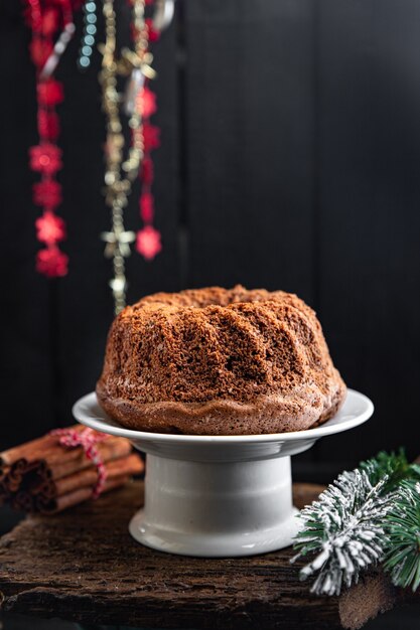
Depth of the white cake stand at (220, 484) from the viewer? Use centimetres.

approximately 113 centimetres

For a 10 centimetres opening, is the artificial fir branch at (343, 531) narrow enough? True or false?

true

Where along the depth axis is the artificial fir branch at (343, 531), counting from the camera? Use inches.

approximately 40 inches

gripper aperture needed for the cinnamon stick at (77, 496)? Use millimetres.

approximately 13 millimetres

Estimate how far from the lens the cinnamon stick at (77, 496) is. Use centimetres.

approximately 125 centimetres

